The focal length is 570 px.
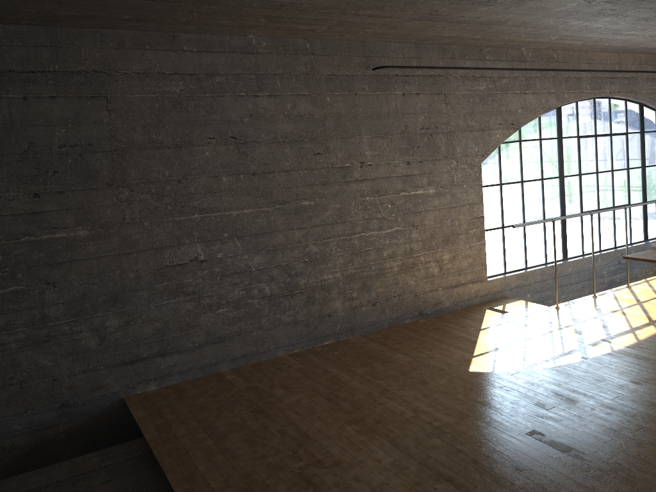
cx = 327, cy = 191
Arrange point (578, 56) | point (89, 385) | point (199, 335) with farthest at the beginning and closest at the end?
point (578, 56)
point (199, 335)
point (89, 385)

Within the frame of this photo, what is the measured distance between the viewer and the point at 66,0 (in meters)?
3.12

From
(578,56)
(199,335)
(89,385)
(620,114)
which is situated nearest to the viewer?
(89,385)

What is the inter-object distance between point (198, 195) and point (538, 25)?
3.11m

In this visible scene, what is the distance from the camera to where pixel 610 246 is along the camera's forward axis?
25.3m

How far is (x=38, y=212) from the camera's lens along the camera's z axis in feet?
11.9

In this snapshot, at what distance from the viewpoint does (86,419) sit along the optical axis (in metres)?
3.79

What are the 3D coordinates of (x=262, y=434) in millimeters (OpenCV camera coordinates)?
(-376, 1394, 3236)

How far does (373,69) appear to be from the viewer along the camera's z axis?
15.9ft

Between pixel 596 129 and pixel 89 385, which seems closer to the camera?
pixel 89 385

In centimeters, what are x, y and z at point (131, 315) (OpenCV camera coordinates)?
(-137, 86, 392)

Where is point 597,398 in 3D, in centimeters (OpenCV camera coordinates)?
(161, 124, 339)

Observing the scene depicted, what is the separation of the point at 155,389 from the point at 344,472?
70.1 inches

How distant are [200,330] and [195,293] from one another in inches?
11.1

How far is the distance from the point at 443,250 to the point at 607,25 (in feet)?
8.02

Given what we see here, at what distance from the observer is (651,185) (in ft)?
107

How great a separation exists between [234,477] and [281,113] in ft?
8.61

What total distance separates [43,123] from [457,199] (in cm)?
358

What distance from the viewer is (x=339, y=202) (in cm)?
474

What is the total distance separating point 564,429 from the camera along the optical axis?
3056 mm

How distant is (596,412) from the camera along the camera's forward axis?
10.5ft

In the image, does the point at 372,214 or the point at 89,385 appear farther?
the point at 372,214

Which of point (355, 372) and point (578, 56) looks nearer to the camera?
point (355, 372)
